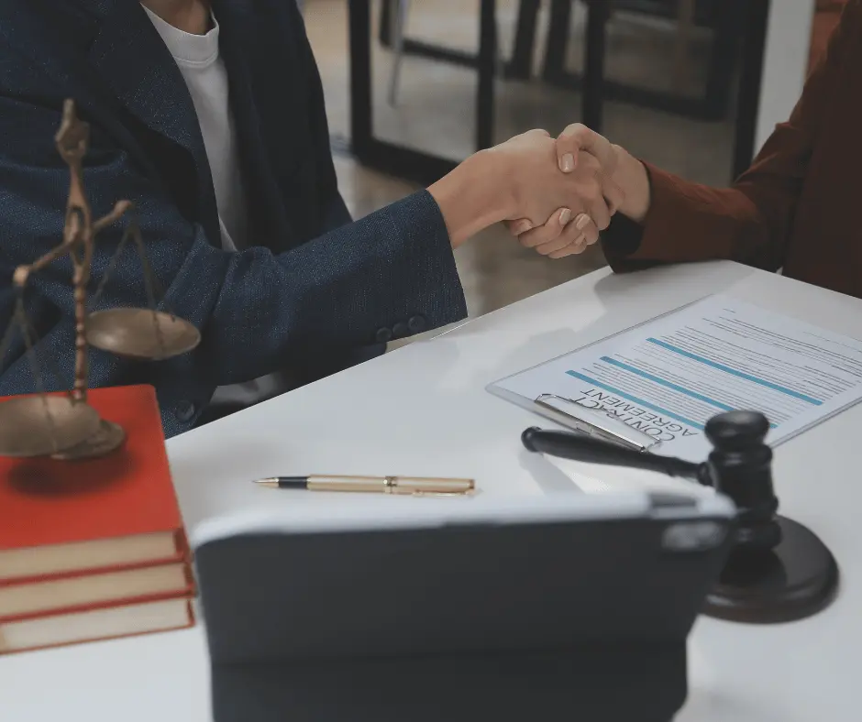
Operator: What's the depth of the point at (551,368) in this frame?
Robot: 125.3 cm
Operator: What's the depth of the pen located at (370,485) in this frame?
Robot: 105.5 cm
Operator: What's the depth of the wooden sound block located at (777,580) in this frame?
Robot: 97.2 cm
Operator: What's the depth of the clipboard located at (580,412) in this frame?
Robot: 117.4 cm
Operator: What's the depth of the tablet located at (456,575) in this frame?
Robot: 80.5 cm
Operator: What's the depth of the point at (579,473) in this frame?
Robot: 109.9 cm
